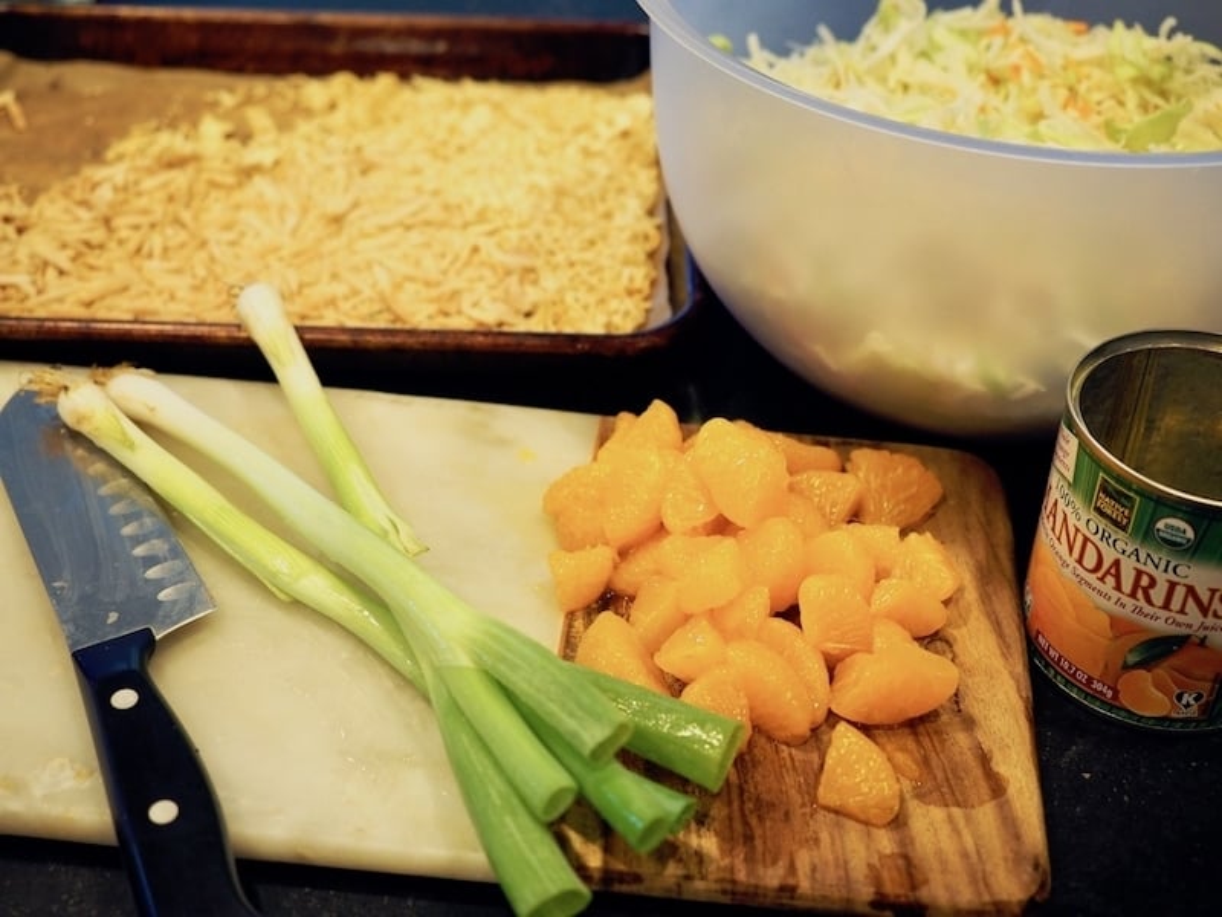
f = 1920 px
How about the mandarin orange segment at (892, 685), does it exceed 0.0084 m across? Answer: yes
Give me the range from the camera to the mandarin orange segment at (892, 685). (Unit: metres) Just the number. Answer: 0.535
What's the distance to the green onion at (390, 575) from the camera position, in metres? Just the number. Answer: 0.555
